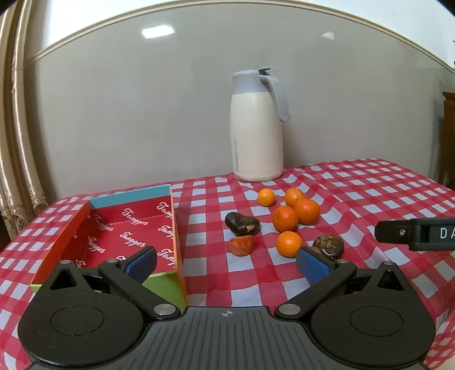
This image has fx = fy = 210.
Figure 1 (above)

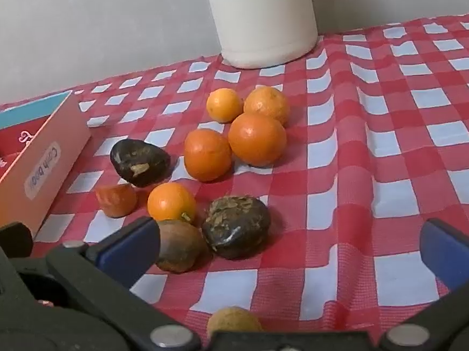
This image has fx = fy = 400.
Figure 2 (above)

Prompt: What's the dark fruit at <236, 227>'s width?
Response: 40 mm

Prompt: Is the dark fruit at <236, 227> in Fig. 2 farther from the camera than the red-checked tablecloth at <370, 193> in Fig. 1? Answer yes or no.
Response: no

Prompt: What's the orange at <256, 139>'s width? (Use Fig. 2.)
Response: 43 mm

